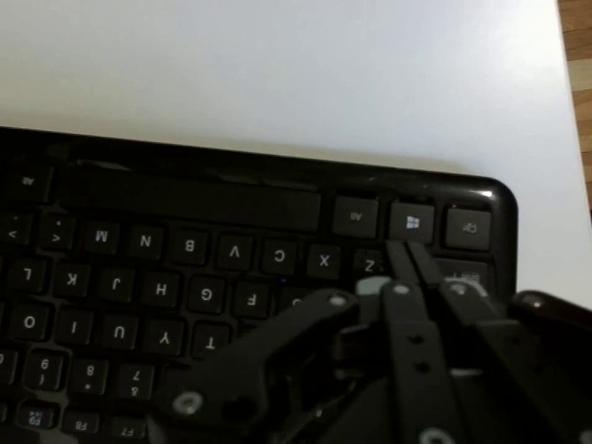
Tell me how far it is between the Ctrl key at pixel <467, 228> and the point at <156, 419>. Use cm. approximately 14.5 cm
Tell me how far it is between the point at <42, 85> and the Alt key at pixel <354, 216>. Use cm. approximately 16.1 cm
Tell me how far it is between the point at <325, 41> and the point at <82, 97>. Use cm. approximately 11.8 cm
